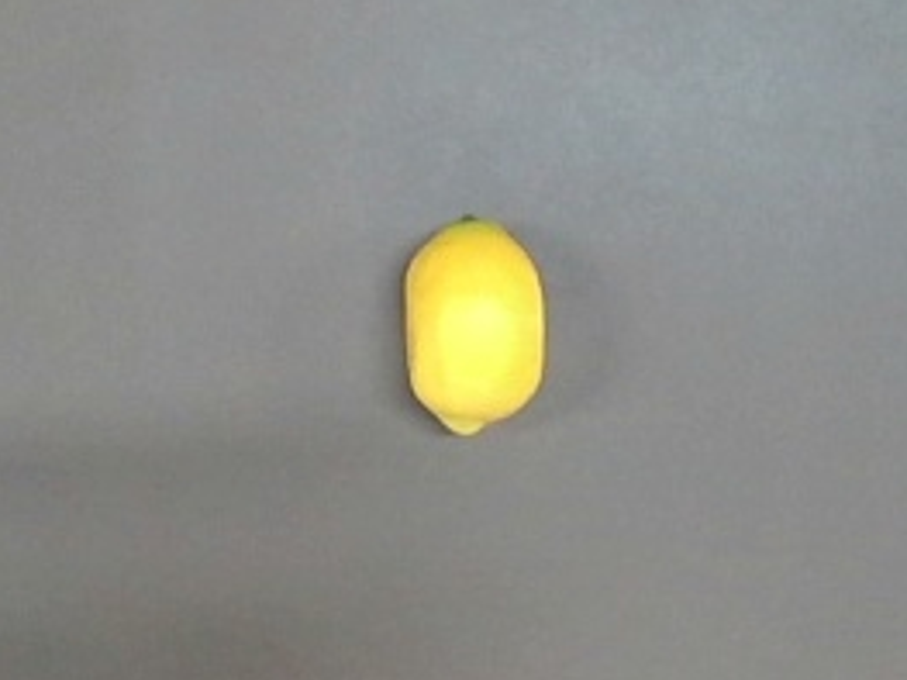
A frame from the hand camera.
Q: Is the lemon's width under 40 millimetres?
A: no
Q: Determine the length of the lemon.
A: That's around 91 millimetres.
